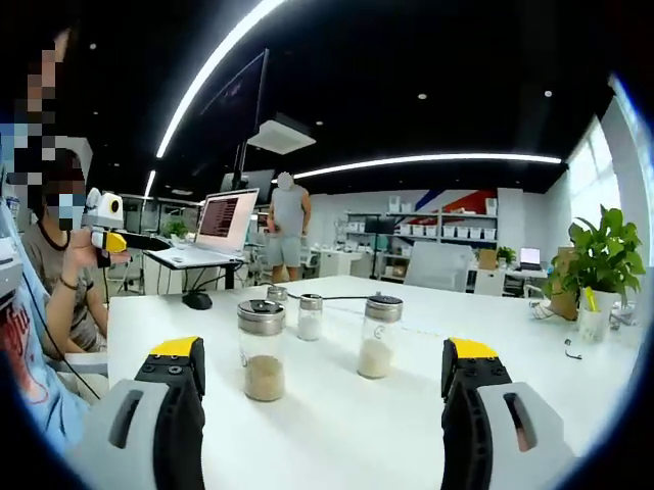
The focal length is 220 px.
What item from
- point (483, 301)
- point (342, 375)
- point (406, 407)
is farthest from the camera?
point (483, 301)

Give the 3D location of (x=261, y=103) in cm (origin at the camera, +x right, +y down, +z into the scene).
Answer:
(-19.3, -42.7, 53.2)

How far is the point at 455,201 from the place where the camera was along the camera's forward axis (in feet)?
14.69

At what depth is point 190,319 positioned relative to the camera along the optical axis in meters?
0.41

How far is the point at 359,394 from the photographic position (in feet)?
0.78

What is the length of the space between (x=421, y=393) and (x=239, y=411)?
0.24 m

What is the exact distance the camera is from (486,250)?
7.240 feet

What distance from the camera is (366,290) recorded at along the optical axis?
3.035ft

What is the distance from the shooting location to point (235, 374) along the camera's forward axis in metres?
0.25

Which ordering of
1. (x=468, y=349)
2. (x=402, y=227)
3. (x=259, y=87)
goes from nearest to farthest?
(x=468, y=349)
(x=259, y=87)
(x=402, y=227)

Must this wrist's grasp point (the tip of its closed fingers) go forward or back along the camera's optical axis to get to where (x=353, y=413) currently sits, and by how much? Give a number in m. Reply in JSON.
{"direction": "forward", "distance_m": 0.068}

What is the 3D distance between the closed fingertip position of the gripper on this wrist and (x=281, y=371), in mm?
147

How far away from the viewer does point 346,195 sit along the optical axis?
18.921 ft

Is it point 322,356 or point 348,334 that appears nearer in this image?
point 322,356

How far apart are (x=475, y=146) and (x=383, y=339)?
4091 mm

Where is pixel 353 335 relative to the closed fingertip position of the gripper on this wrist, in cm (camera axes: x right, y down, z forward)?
(5.1, 14.6, 31.5)

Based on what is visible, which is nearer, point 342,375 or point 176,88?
point 342,375

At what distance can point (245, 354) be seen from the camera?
0.677ft

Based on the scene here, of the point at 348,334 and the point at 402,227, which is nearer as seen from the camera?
the point at 348,334

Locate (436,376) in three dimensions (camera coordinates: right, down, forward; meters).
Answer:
(0.179, 0.211, 0.262)

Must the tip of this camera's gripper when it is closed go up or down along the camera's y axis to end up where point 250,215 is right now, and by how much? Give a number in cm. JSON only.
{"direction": "up", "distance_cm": 15.2}

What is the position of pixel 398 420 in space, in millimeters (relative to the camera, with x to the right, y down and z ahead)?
(86, 206, 178)

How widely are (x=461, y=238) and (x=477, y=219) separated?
62.4 cm

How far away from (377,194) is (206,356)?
5.73m

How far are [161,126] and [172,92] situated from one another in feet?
3.53

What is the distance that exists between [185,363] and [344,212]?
5782mm

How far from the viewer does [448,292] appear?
0.91m
